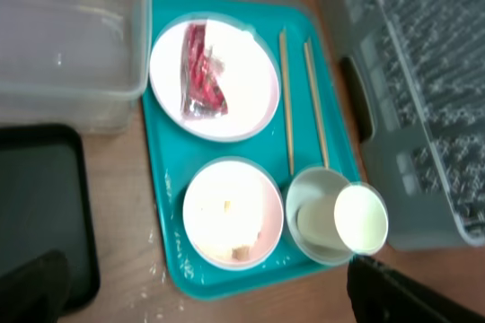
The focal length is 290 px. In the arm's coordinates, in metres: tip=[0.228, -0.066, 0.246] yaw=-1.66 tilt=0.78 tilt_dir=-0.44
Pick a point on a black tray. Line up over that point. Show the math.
Black tray: at (6, 212)
Going straight down, the gripper lands at: (136, 248)
Offset right in the picture ≈ -0.133 m
Offset up in the picture ≈ 0.035 m
Picture right, in the arm's axes = (cos(yaw), sin(yaw)) = (cos(-1.66), sin(-1.66)) = (-0.089, -0.996)
Picture up, in the arm's axes = (-sin(yaw), cos(yaw)) = (0.996, -0.089)
Move = offset right · picture right + offset up · picture up = -0.133 · (-0.089, -0.996) + 0.035 · (0.996, -0.089) = (0.047, 0.129) m
Target = tip + move = (0.228, -0.066) + (0.047, 0.129) = (0.275, 0.063) m
Distance to move = √(0.047² + 0.129²) = 0.137 m
Lined up before the move (within 0.02 m)? 0.137 ≥ 0.02, so no
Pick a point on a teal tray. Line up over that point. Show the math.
Teal tray: at (180, 152)
Going straight down, the gripper lands at: (136, 248)
Offset right in the picture ≈ 0.046 m
Offset up in the picture ≈ 0.119 m
Picture right, in the arm's axes = (cos(yaw), sin(yaw)) = (cos(-1.66), sin(-1.66)) = (-0.089, -0.996)
Picture up, in the arm's axes = (-sin(yaw), cos(yaw)) = (0.996, -0.089)
Move = offset right · picture right + offset up · picture up = 0.046 · (-0.089, -0.996) + 0.119 · (0.996, -0.089) = (0.114, -0.056) m
Target = tip + move = (0.228, -0.066) + (0.114, -0.056) = (0.342, -0.122) m
Distance to move = √(0.114² + (-0.056)²) = 0.127 m
Lined up before the move (within 0.02 m)? 0.127 ≥ 0.02, so no
